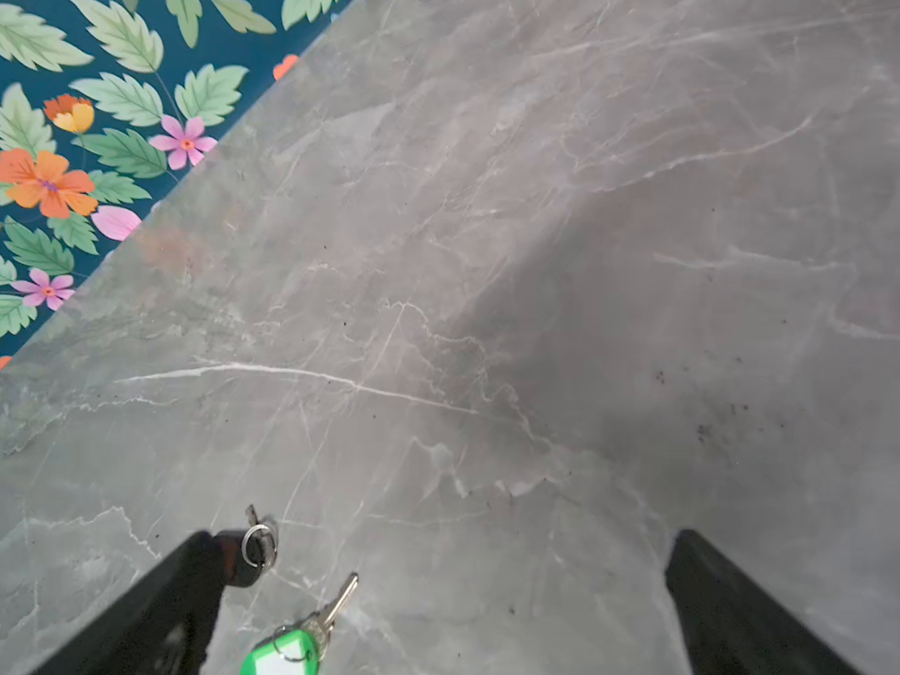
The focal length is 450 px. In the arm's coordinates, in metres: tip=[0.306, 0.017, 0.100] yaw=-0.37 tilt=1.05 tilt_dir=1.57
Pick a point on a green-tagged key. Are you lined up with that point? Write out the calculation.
Green-tagged key: pixel (279, 667)
Going straight down, the gripper lands at: (575, 547)
Gap right in the picture ~ -0.138 m
Gap up in the picture ~ -0.045 m
Picture right, in the arm's axes = (cos(yaw), sin(yaw)) = (cos(-0.37), sin(-0.37)) = (0.932, -0.362)
Picture up, in the arm's axes = (-sin(yaw), cos(yaw)) = (0.362, 0.932)
Move = gap right * picture right + gap up * picture up = -0.138 * (0.932, -0.362) + (-0.045) * (0.362, 0.932) = (-0.145, 0.008) m
New position = tip + move = (0.306, 0.017) + (-0.145, 0.008) = (0.161, 0.025) m
Distance to move = sqrt((-0.145)**2 + 0.008**2) = 0.145 m
Lined up (within 0.02 m)? 0.145 >= 0.02, so no
